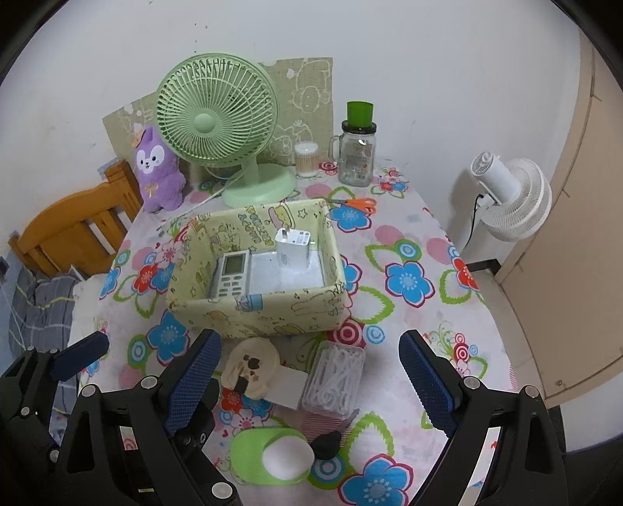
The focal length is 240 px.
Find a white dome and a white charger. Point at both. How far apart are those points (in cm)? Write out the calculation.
White dome: pixel (273, 456), depth ≈ 18.7 cm
White charger: pixel (293, 248), depth ≈ 32.9 cm
Gap across the image ≈ 22.0 cm
Depth gap = 32.9 − 18.7 = 14.2 cm
Straight-line distance = √(gap across the image² + depth gap²) = √(22.0² + 14.2²) = 26.2 cm
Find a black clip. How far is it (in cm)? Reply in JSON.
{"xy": [251, 368], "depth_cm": 25.7}
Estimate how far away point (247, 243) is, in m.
0.363
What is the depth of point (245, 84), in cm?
25.6
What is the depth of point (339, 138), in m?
0.457
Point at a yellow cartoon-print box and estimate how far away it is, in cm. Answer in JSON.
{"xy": [257, 315], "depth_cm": 24.5}
